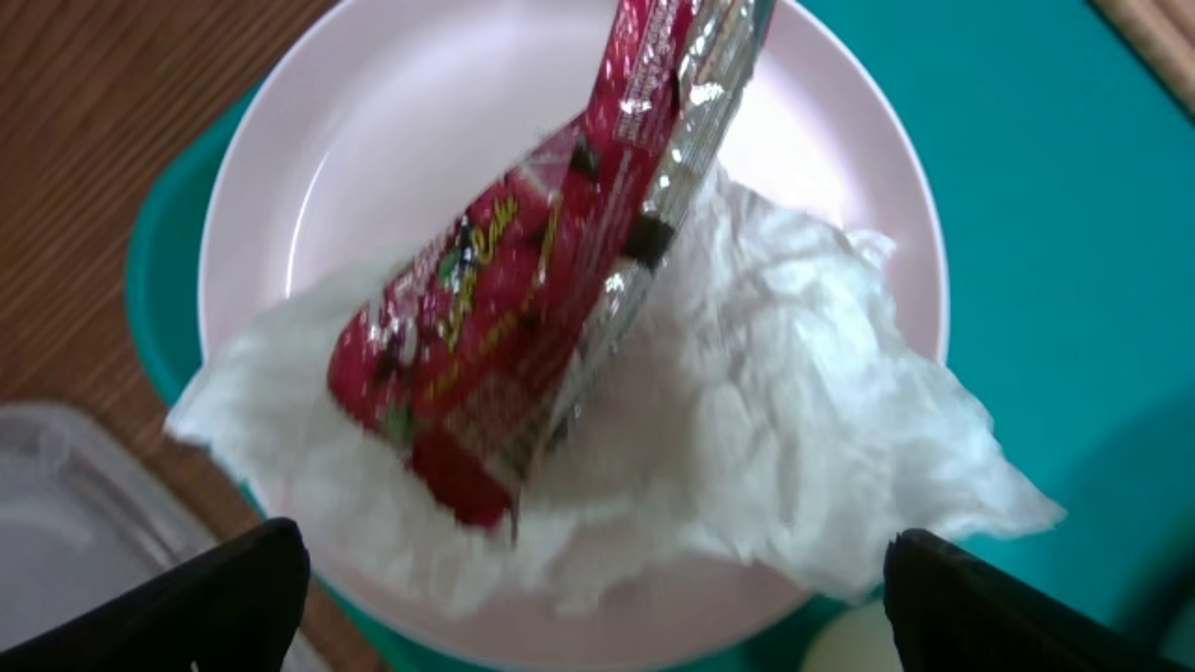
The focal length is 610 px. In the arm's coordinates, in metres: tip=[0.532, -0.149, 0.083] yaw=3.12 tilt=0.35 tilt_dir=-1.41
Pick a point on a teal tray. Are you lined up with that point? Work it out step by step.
Teal tray: at (1052, 133)
Going straight down, the gripper lands at: (610, 440)
Gap right in the image ≈ 0.114 m
Gap up in the image ≈ 0.081 m
Image right, in the arm's axes = (cos(yaw), sin(yaw)) = (cos(3.12), sin(3.12)) = (-1.000, 0.022)
Image up, in the arm's axes = (-sin(yaw), cos(yaw)) = (-0.022, -1.000)
Move = gap right × image right + gap up × image up = 0.114 × (-1.000, 0.022) + 0.081 × (-0.022, -1.000) = (-0.116, -0.078) m
Target = tip + move = (0.532, -0.149) + (-0.116, -0.078) = (0.416, -0.227) m
Length of the move = √((-0.116)² + (-0.078)²) = 0.140 m
Lined up (within 0.02 m)? 0.140 ≥ 0.02, so no
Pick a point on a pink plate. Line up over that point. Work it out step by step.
Pink plate: at (421, 86)
Going straight down, the gripper lands at: (610, 440)
Gap right in the image ≈ -0.051 m
Gap up in the image ≈ 0.090 m
Image right, in the arm's axes = (cos(yaw), sin(yaw)) = (cos(3.12), sin(3.12)) = (-1.000, 0.022)
Image up, in the arm's axes = (-sin(yaw), cos(yaw)) = (-0.022, -1.000)
Move = gap right × image right + gap up × image up = -0.051 × (-1.000, 0.022) + 0.090 × (-0.022, -1.000) = (0.049, -0.091) m
Target = tip + move = (0.532, -0.149) + (0.049, -0.091) = (0.581, -0.240) m
Length of the move = √(0.049² + (-0.091)²) = 0.103 m
Already lined up (within 0.02 m)? 0.103 ≥ 0.02, so no
